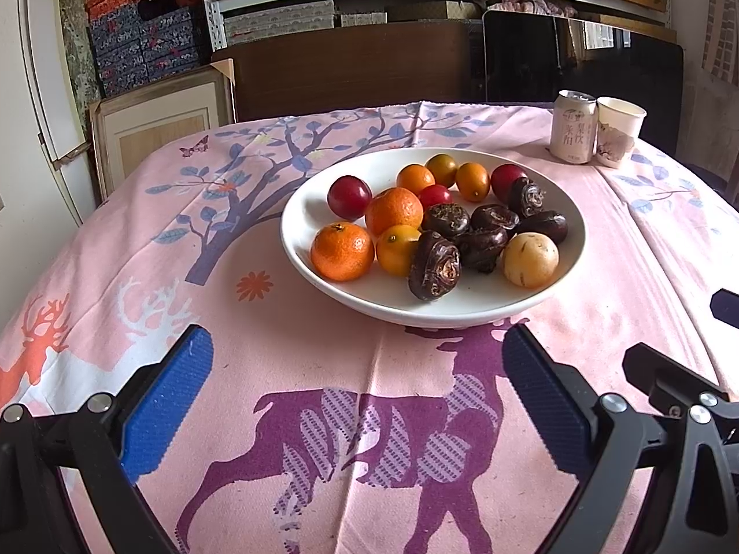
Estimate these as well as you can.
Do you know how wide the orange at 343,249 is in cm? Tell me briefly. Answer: Roughly 4.5 centimetres.
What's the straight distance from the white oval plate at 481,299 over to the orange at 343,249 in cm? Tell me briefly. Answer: Roughly 10.1 centimetres in a straight line.
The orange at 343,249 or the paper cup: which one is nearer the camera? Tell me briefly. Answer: The orange, by the look of it.
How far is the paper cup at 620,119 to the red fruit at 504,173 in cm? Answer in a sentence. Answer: It comes to 21.4 centimetres.
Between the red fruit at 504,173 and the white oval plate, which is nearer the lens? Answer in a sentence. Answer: That would be the white oval plate.
